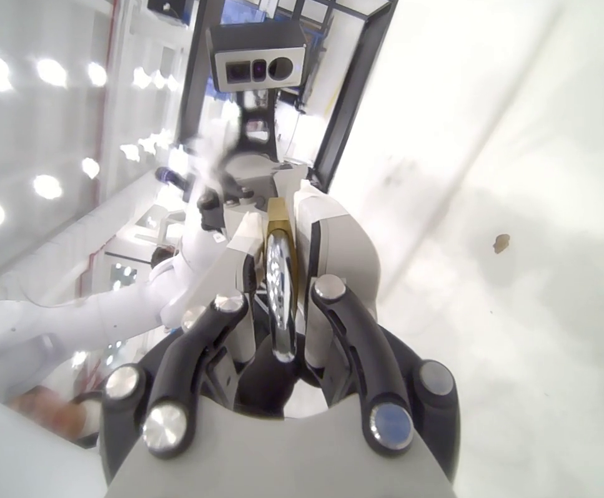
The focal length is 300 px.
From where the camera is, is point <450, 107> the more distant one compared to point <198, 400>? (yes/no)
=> yes
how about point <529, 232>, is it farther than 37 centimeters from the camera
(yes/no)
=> no
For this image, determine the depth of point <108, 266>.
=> 533.9 centimeters
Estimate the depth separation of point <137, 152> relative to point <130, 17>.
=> 142.2 centimeters
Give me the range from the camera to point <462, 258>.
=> 24.1 centimeters
